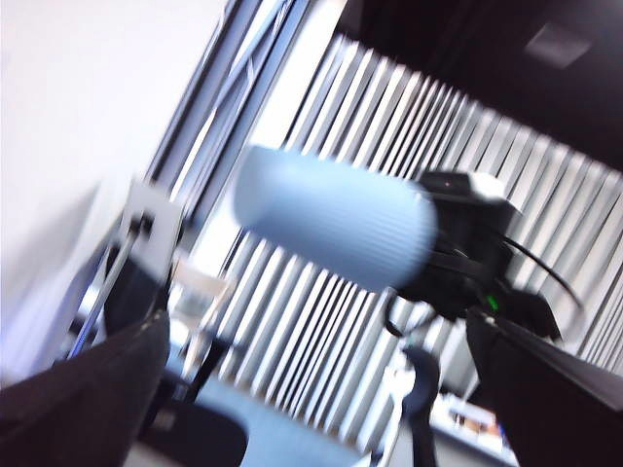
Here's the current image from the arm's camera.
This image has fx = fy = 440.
Question: Does pixel x=403, y=201 lie beyond 0.23 m of the camera?
Answer: yes

Question: Camera-to-pixel x=482, y=270 range in m? Tell me briefly.
Answer: About 0.396 m.

Question: Is pixel x=108, y=440 nearer the camera than pixel x=54, y=208 is?
Answer: yes

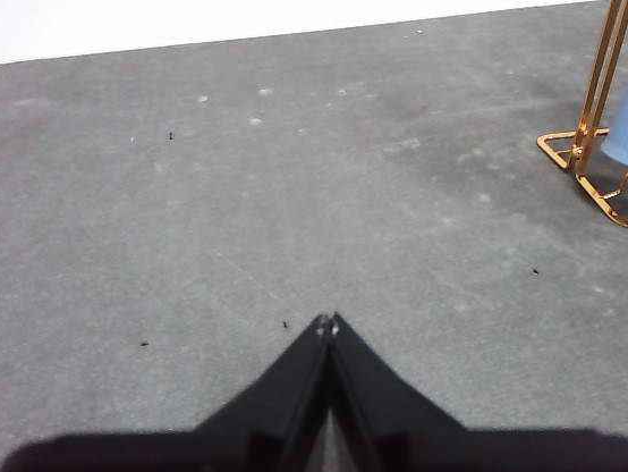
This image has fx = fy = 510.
Question: Does pixel x=61, y=77 lie beyond 1 m of the camera?
Answer: no

Question: Camera-to-pixel x=217, y=303 range in m? Tell me briefly.
Answer: About 0.293 m.

Question: Is pixel x=319, y=24 nearer the camera than pixel x=562, y=86 is?
Answer: no

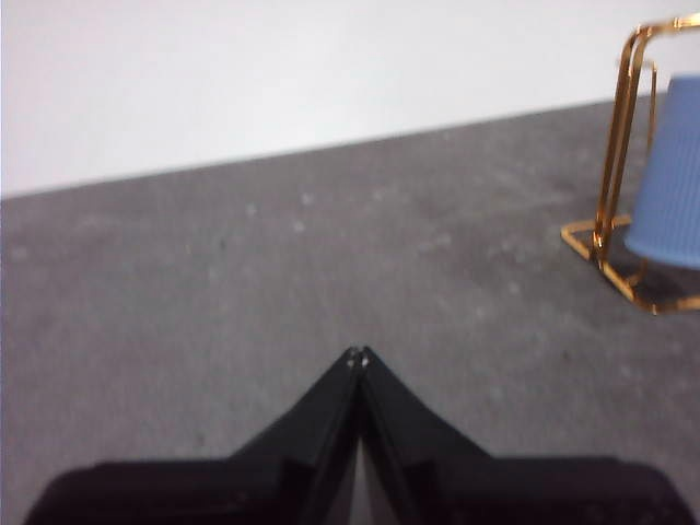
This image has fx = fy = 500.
Question: Does pixel x=259, y=248 lie beyond 0.3 m of the camera?
Answer: yes

Question: Camera-to-pixel x=523, y=242 range in m? Tell me briefly.
Answer: About 0.431 m.

Question: Is pixel x=346, y=89 nearer the camera than pixel x=143, y=217 is?
Answer: no

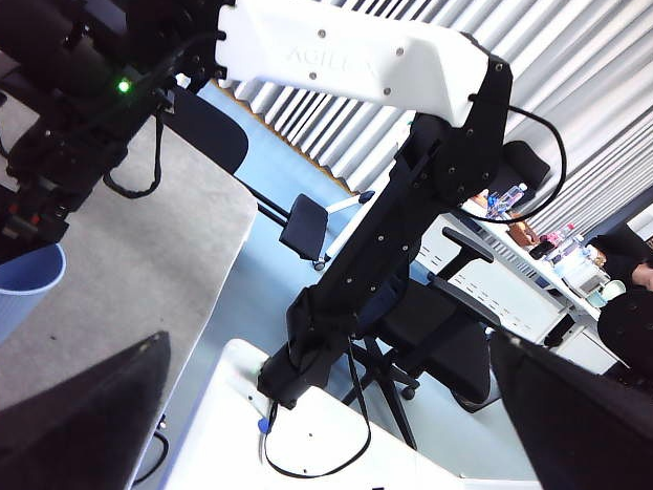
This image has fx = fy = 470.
Question: Does pixel x=57, y=105 lie beyond 0.1 m of the camera?
Answer: yes

Question: Camera-to-pixel x=328, y=158 range in m? Tell me briefly.
Answer: About 3.550 m.

Question: Is pixel x=187, y=128 nearer the camera than pixel x=500, y=384 is?
Answer: no

